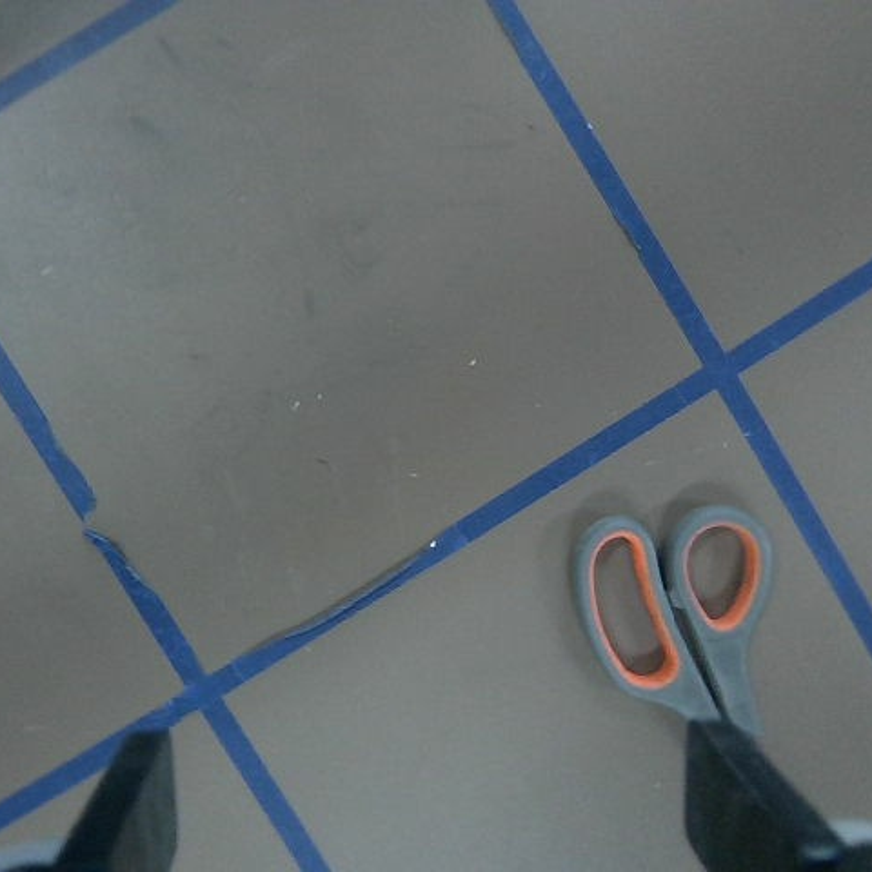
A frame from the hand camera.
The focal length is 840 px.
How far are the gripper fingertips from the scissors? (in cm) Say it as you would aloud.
twenty-one centimetres
